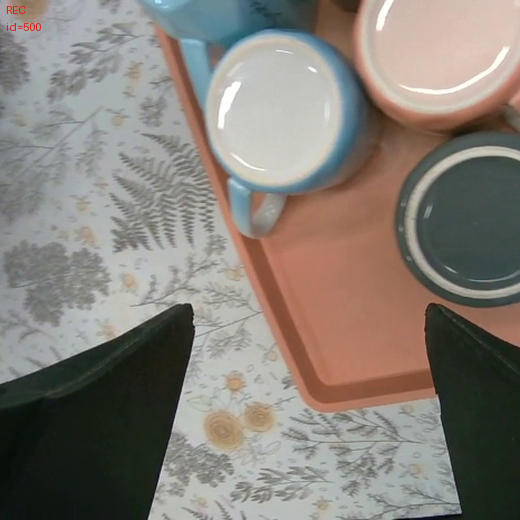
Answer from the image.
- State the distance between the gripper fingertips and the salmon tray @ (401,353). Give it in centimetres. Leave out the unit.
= 19.3
